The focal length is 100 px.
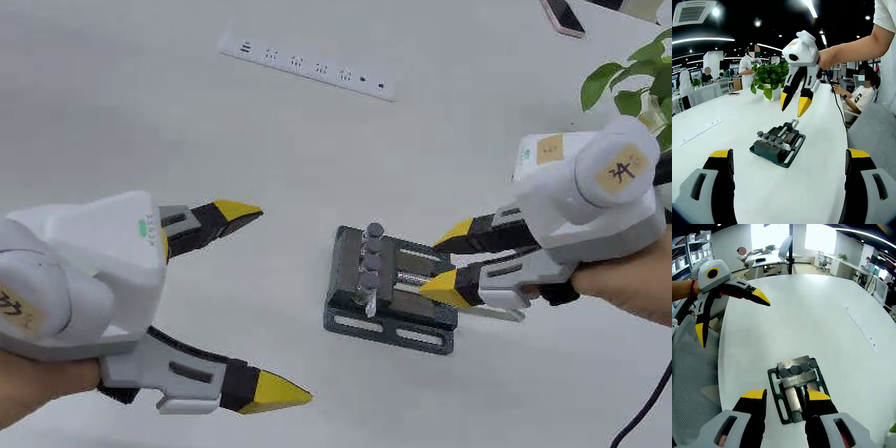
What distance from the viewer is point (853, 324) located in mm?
367

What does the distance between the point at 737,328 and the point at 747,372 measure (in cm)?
17.7

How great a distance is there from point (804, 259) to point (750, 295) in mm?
4765

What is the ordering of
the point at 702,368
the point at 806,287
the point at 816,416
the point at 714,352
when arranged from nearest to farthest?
the point at 816,416, the point at 702,368, the point at 714,352, the point at 806,287

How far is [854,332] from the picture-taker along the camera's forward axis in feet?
1.107

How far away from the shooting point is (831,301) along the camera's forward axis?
0.463 m

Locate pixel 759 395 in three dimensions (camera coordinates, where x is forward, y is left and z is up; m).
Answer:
(0.081, 0.024, -0.056)

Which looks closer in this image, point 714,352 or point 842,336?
point 714,352

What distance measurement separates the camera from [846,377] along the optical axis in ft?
0.772

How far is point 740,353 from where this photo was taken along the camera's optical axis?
28.1 cm

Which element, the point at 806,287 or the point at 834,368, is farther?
the point at 806,287

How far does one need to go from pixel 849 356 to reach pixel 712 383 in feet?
1.474

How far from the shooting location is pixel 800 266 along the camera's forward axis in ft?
10.726

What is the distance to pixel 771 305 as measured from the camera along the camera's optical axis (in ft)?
1.375

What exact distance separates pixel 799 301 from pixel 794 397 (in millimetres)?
395

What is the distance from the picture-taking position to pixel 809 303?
43.4 cm

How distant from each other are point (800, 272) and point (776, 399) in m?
3.521

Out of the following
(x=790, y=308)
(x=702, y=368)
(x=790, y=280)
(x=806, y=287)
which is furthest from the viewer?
(x=790, y=280)

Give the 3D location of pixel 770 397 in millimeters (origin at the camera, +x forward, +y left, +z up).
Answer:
(210, 33, -150)

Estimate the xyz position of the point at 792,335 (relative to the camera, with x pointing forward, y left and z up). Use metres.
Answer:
(0.323, -0.029, 0.003)

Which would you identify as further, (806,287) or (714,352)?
(806,287)

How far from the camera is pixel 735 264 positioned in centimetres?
276.3

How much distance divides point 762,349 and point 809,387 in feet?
0.559
